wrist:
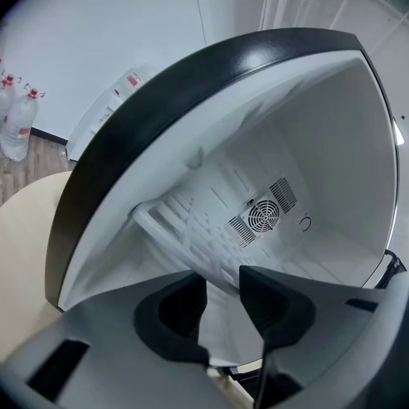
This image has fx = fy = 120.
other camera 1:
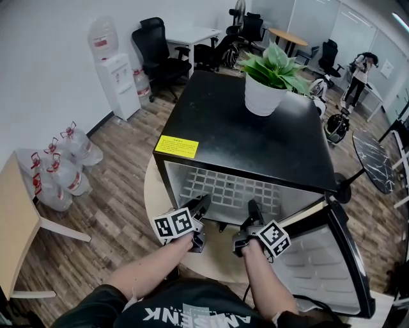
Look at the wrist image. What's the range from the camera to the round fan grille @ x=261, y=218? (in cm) 29.5cm
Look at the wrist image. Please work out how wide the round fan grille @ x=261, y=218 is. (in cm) 8.6cm
